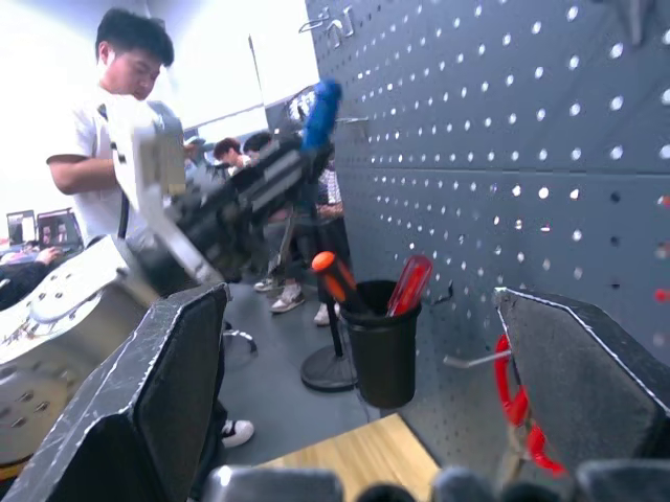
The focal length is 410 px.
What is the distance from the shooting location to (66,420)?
2.30 inches

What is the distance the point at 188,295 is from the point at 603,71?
0.800 feet

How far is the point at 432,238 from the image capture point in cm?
43.0

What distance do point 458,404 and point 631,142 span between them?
13.42 inches

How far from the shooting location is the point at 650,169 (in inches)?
8.22

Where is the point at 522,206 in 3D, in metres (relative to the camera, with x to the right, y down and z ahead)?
(0.140, -0.032, 0.298)

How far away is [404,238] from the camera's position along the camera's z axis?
492 mm

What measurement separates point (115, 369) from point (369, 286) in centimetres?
35.2

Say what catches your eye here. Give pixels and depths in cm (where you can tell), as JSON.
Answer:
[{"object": "white shirt", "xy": [106, 137]}, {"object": "black cup", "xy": [382, 346]}, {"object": "orange-handled", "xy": [335, 276], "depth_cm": 38.3}, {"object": "red-handled screwdriver", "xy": [408, 286], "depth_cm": 37.5}]

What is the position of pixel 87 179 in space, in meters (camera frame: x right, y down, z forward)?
(-0.615, -0.182, 1.046)

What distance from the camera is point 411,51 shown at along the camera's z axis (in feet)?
1.248

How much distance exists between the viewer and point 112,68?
44.38 inches

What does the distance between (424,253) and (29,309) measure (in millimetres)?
360

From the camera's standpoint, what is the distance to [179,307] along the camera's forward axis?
0.080 meters

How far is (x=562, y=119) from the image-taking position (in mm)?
250

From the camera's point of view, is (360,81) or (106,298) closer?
(106,298)

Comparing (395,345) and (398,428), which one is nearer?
(395,345)

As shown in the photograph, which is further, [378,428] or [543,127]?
[378,428]
